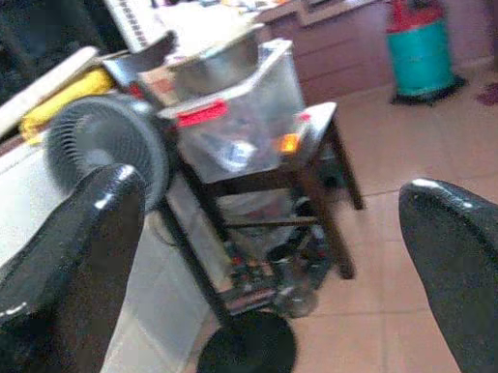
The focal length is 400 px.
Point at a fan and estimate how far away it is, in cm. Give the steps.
Pixel: (99, 130)
Endpoints: (49, 131), (172, 162)
Apparent size = sqrt((172 - 49)**2 + (162 - 131)**2) = 127 px
Physical size ~ 25.0 cm
Depth = focal length * physical size / apparent size = 400 * 25.0 / 127 = 78.7 cm
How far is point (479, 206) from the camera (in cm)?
7.8
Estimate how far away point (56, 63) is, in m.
1.044
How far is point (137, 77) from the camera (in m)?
1.120
